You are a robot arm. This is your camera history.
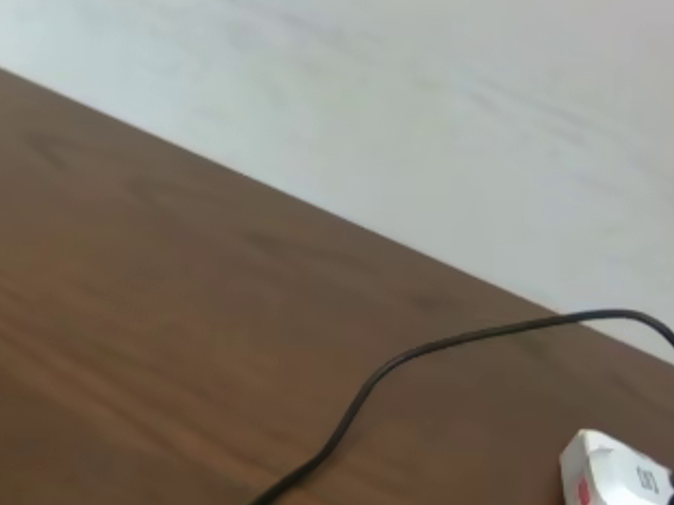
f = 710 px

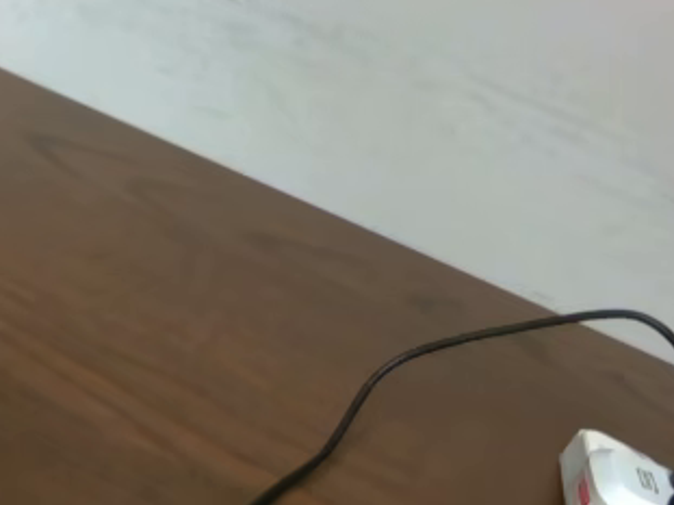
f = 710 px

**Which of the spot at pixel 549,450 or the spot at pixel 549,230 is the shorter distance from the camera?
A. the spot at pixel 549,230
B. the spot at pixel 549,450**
B

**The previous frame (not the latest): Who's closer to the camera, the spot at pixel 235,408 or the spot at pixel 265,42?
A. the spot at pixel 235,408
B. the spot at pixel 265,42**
A

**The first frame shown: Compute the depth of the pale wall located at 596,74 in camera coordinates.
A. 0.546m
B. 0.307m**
A

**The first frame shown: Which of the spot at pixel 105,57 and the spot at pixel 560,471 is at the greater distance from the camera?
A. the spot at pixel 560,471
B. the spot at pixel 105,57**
B

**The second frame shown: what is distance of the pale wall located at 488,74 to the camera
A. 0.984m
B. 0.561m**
B

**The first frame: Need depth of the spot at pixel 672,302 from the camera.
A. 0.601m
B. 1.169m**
A

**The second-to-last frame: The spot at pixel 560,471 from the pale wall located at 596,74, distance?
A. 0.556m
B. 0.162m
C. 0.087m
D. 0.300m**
D

